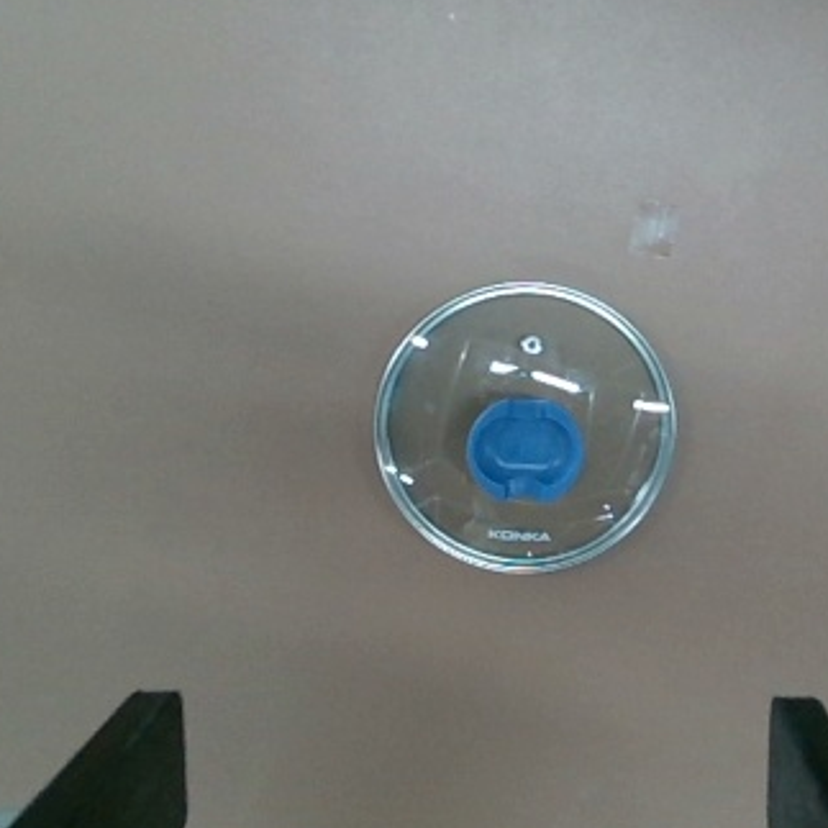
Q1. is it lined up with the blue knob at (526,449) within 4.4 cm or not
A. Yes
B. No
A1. A. Yes

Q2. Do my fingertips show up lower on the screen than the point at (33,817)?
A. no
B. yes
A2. A. no

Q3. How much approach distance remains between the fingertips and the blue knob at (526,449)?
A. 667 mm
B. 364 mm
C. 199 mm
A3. B. 364 mm

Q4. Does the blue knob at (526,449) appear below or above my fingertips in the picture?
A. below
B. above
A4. B. above

